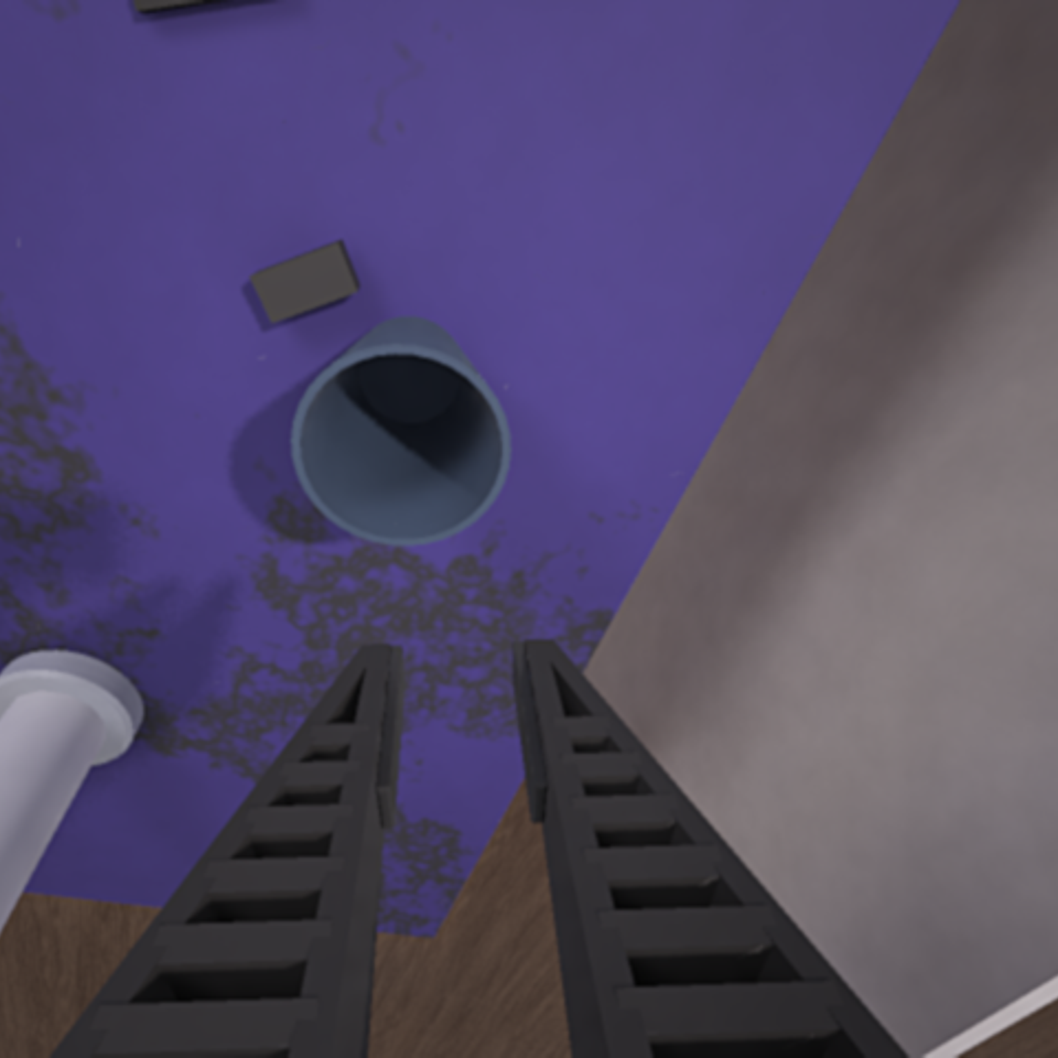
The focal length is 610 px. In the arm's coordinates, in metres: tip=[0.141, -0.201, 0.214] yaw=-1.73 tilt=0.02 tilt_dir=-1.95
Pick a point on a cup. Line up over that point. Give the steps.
Cup: pixel (402, 437)
Spot straight below the gripper: (440, 338)
Offset right in the picture ≈ -0.020 m
Offset up in the picture ≈ -0.044 m
Picture right, in the arm's axes = (cos(yaw), sin(yaw)) = (cos(-1.73), sin(-1.73)) = (-0.159, -0.987)
Picture up, in the arm's axes = (-sin(yaw), cos(yaw)) = (0.987, -0.159)
Move = offset right × picture right + offset up × picture up = -0.020 × (-0.159, -0.987) + (-0.044) × (0.987, -0.159) = (-0.040, 0.027) m
Goal = tip + move = (0.141, -0.201) + (-0.040, 0.027) = (0.101, -0.174) m
Distance to move = √((-0.040)² + 0.027²) = 0.048 m
Already lined up (within 0.02 m)? 0.048 ≥ 0.02, so no
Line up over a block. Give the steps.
Block: pixel (305, 281)
Spot straight below the gripper: (440, 338)
Offset right in the picture ≈ -0.057 m
Offset up in the picture ≈ 0.029 m
Picture right, in the arm's axes = (cos(yaw), sin(yaw)) = (cos(-1.73), sin(-1.73)) = (-0.159, -0.987)
Picture up, in the arm's axes = (-sin(yaw), cos(yaw)) = (0.987, -0.159)
Move = offset right × picture right + offset up × picture up = -0.057 × (-0.159, -0.987) + 0.029 × (0.987, -0.159) = (0.038, 0.052) m
Goal = tip + move = (0.141, -0.201) + (0.038, 0.052) = (0.179, -0.149) m
Distance to move = √(0.038² + 0.052²) = 0.064 m
Already lined up (within 0.02 m)? 0.064 ≥ 0.02, so no
